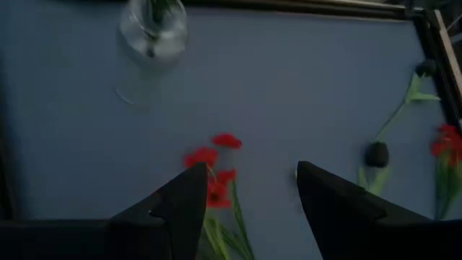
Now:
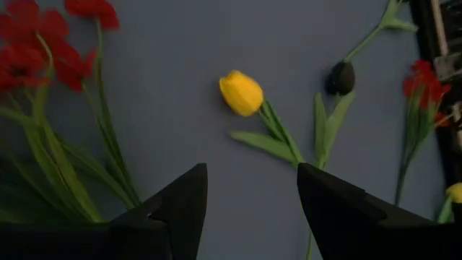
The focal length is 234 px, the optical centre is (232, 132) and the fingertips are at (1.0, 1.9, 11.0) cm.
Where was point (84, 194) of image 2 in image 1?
out of view
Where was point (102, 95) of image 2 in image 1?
[236, 196]
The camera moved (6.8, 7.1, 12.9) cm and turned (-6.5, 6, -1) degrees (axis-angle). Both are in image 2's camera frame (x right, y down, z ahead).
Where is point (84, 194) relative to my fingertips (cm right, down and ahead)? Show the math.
Match in image 1: out of view, so can't triangulate
Depth by eye ≈ 16.2 cm
Right of the camera ≈ -10.4 cm
Down from the camera ≈ 4.4 cm
Offset = (right, down, depth) − fingertips = (-10.4, 4.4, 16.2) − (1.0, 1.9, 11.0) = (-11.4, 2.5, 5.2) cm
Is that point where the fingertips would close? no
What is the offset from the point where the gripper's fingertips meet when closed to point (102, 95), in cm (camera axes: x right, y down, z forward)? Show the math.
Match in image 1: (236, 196)
Lens distortion: small
With the camera's turn undone = (236, 196) rotated by (6.5, -6, 1) degrees = (211, 168)
Shift in x = 211 − 102 = 109 px
Pixels from centre = 211 − 232 = -21 px
Depth = (focal length × move right − pixels from centre × move ahead) / shift = (234 × 6.8 − (-21) × 12.9) / 109 = (1591.2 − (-270.9)) / 109 = 1862.1 / 109 = 17.1 cm
Right of the camera = (x − centre x) × depth / focal length = (102 − 232) × 17.1 / 234 = -9.5 cm
Down from the camera = (y − centre y) × depth / focal length = (95 − 132) × 17.1 / 234 = -2.7 cm
Offset = (right, down, depth) − fingertips = (-9.5, -2.7, 17.1) − (1.0, 1.9, 11.0) = (-10.5, -4.6, 6.1) cm
Is that point where the fingertips would close? no
